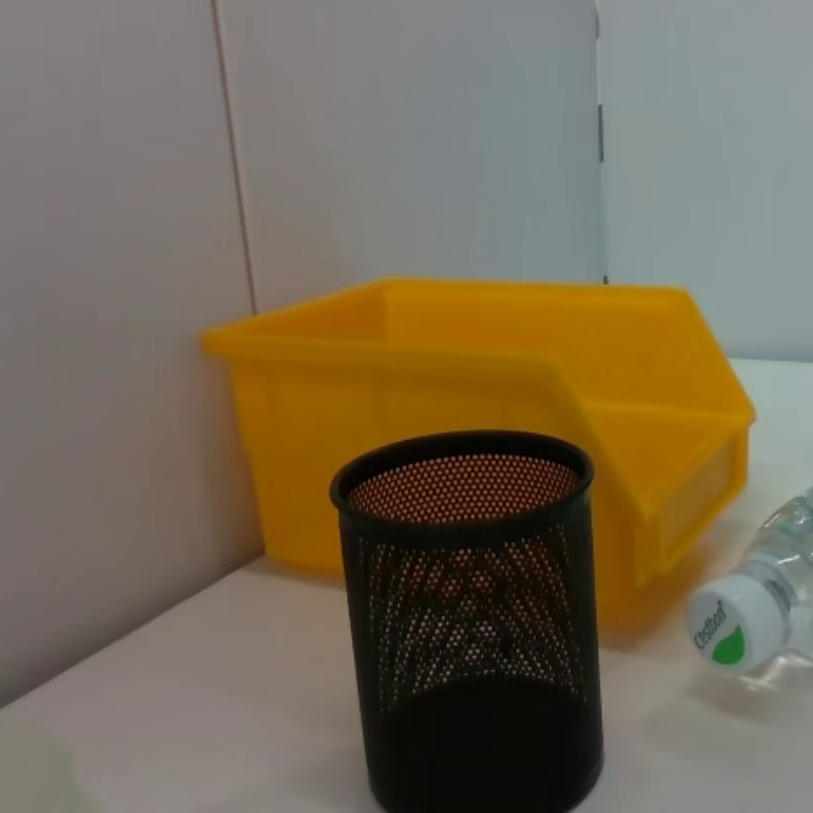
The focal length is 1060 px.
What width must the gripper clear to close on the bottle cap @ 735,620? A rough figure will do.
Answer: 3 centimetres
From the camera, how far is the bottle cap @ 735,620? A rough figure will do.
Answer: 37 centimetres
